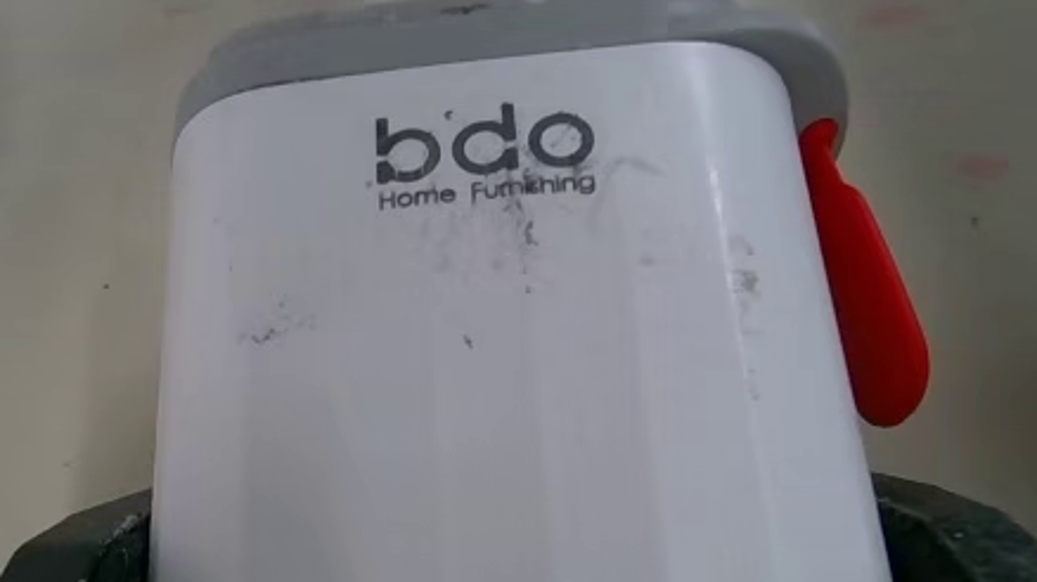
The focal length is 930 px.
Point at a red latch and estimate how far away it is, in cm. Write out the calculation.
Pixel: (872, 306)
Opposite edges: (835, 122), (901, 420)
Apparent span = √((901 − 835)² + (420 − 122)²) = 305 px
Real span ≈ 3.2 cm
Distance from the camera = focal length × real span / apparent span = 930 × 3.2 / 305 = 9.8 cm
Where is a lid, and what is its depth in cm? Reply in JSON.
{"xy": [635, 5], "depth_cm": 8.8}
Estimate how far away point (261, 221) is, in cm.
8.6
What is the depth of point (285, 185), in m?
0.087
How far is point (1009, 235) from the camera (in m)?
0.113
